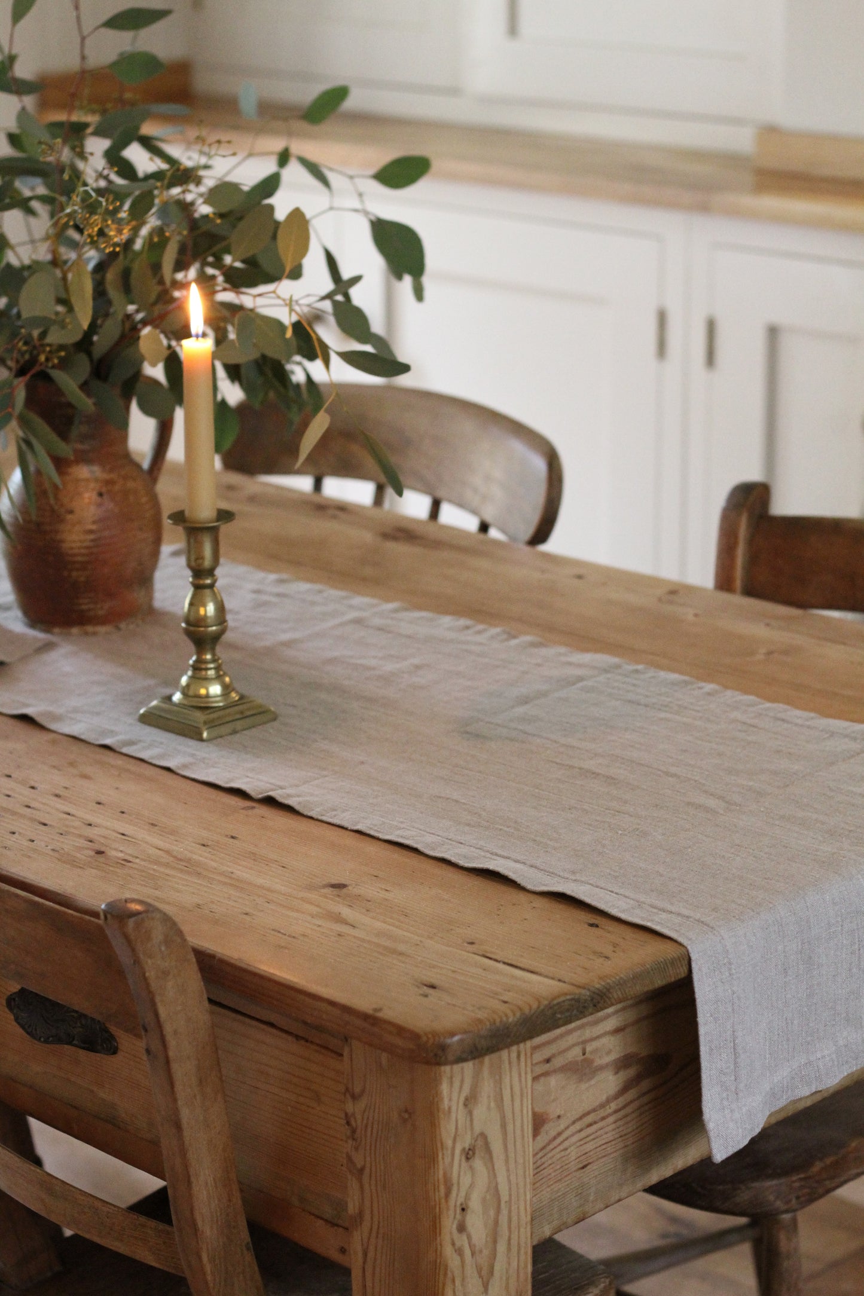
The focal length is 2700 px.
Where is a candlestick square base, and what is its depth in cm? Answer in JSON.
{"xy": [206, 717], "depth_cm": 208.8}
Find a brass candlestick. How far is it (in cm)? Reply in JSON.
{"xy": [206, 669], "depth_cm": 210.3}
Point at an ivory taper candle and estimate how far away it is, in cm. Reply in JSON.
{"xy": [198, 416], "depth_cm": 201.7}
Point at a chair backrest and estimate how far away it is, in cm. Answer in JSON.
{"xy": [418, 454], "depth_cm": 284.3}
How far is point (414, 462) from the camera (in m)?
2.84
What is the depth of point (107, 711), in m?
2.13
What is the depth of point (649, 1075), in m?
1.80
